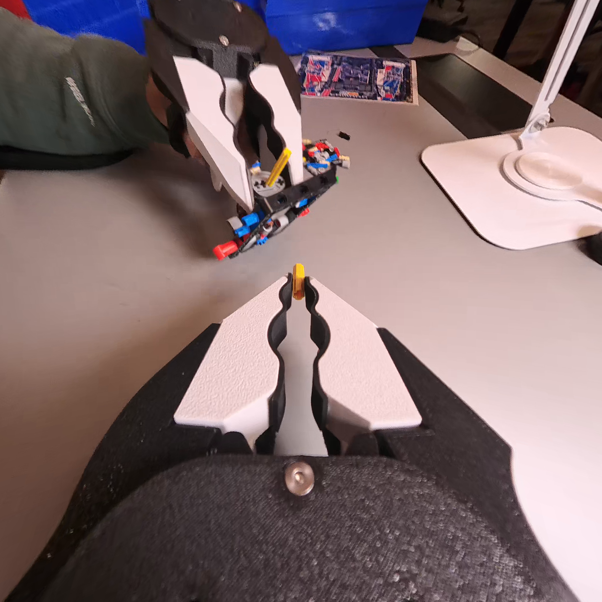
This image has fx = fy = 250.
Is the spot at pixel x=293, y=131 nearer to the camera than the spot at pixel x=337, y=208, or the other way round?
[A] the spot at pixel x=337, y=208
[B] the spot at pixel x=293, y=131
Answer: B
From this vantage point, how far off is the spot at pixel x=467, y=288?
[A] 86 mm
[B] 211 mm
[C] 134 mm
[D] 331 mm
Answer: B
Tell me how far into the scene the spot at pixel x=239, y=254 sits, measured from the camera.
[A] 113 mm
[B] 27 mm
[C] 55 mm
[D] 232 mm
Answer: D
Camera-to-spot at pixel x=567, y=181 range?
[A] 130 mm
[B] 260 mm
Answer: B
